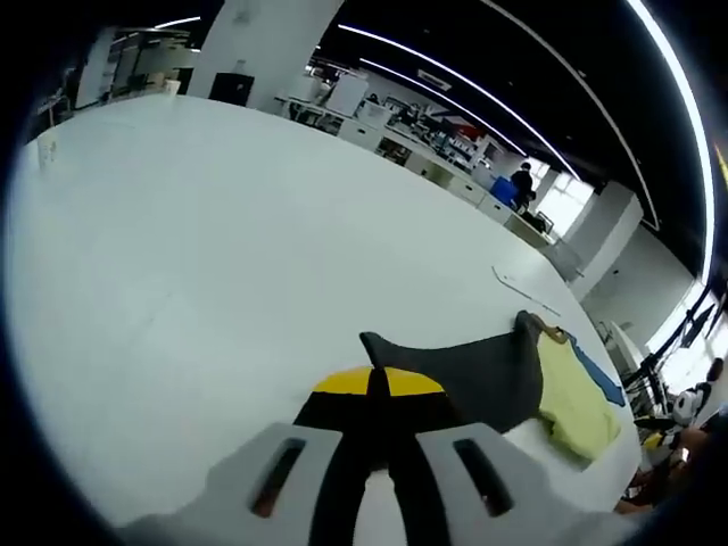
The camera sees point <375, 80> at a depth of 500.3 centimeters.
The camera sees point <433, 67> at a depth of 377.0 centimeters.
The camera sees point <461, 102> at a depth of 484.2 centimeters.
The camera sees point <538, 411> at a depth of 20.2 centimeters.
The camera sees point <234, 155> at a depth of 36.7 centimeters.
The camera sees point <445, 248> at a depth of 44.2 centimeters.
